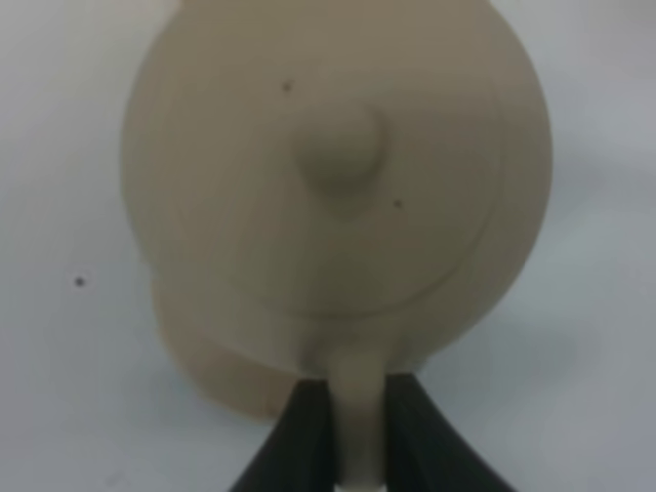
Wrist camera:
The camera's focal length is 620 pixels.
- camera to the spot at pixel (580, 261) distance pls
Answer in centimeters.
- ~26.2cm.
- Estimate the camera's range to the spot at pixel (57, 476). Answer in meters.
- ~0.215m.
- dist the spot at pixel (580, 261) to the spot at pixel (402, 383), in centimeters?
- ~18.0cm.
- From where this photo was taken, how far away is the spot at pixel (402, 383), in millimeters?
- ~110mm.
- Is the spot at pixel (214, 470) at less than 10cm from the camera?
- No.
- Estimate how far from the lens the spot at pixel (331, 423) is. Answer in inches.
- ~4.0in.
